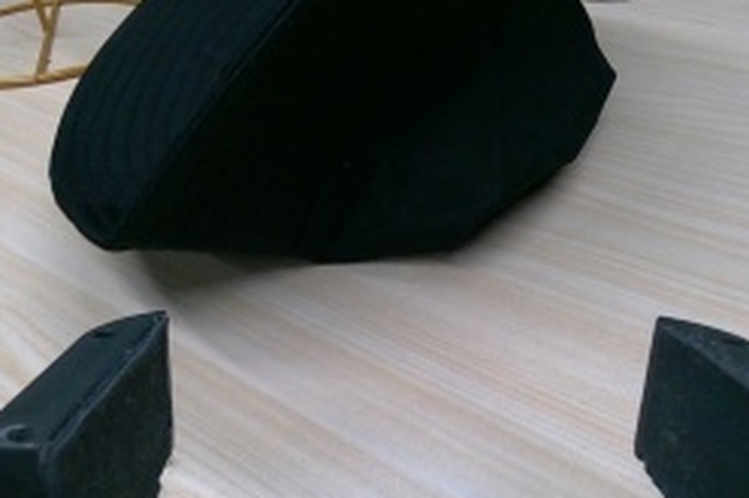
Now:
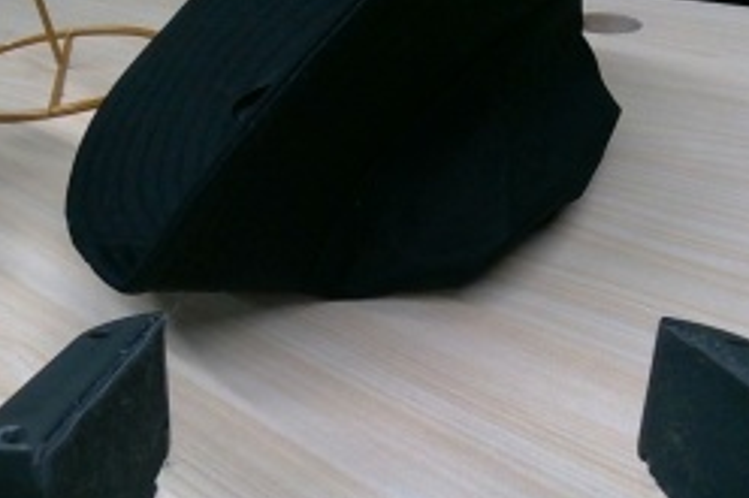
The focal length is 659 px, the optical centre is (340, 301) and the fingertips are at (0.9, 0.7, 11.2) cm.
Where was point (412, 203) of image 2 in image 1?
[402, 165]
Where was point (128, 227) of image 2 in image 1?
[113, 187]
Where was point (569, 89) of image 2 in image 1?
[562, 53]
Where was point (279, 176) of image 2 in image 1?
[265, 132]
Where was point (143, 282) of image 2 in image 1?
[126, 240]
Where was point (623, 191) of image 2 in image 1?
[617, 157]
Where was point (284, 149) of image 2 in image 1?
[270, 103]
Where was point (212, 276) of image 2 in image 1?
[197, 236]
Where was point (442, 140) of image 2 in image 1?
[433, 100]
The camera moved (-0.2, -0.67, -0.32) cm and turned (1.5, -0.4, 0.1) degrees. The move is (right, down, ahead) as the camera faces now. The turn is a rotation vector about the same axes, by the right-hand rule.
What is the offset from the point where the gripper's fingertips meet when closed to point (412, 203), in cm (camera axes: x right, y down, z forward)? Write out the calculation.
Same point in image 1: (402, 165)
Lens distortion: small
Corrected for the turn = (402, 165) rotated by (-1.5, 0.4, -0.1) degrees = (406, 183)
Shift in y = 183 − 203 = -20 px
Pixels from centre = 183 − 301 = -118 px
Depth = (focal length × move down − pixels from centre × move ahead) / shift = (659 × (-0.67) − (-118) × (-0.32)) / (-20) = (-441.53 − 37.76) / (-20) = -479.29 / (-20) = 24.0 cm
Right of the camera = (x − centre x) × depth / focal length = (412 − 340) × 24.0 / 659 = 2.6 cm
Down from the camera = (y − centre y) × depth / focal length = (203 − 301) × 24.0 / 659 = -3.6 cm
From the fingertips = (right, down, depth) − fingertips = (2.6, -3.6, 24.0) − (0.9, 0.7, 11.2) = (1.7, -4.3, 12.8) cm
Between the fingers? no
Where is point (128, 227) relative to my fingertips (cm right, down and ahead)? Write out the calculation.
Same point in image 1: (113, 187)
Lens distortion: small
Corrected for the turn = (113, 187) rotated by (-1.5, 0.4, -0.1) degrees = (119, 205)
Shift in y = 205 − 227 = -22 px
Pixels from centre = 205 − 301 = -96 px
Depth = (focal length × move down − pixels from centre × move ahead) / shift = (659 × (-0.67) − (-96) × (-0.32)) / (-22) = (-441.53 − 30.72) / (-22) = -472.25 / (-22) = 21.5 cm
Right of the camera = (x − centre x) × depth / focal length = (128 − 340) × 21.5 / 659 = -6.9 cm
Down from the camera = (y − centre y) × depth / focal length = (227 − 301) × 21.5 / 659 = -2.4 cm
From the fingertips = (right, down, depth) − fingertips = (-6.9, -2.4, 21.5) − (0.9, 0.7, 11.2) = (-7.8, -3.1, 10.3) cm
Between the fingers? no
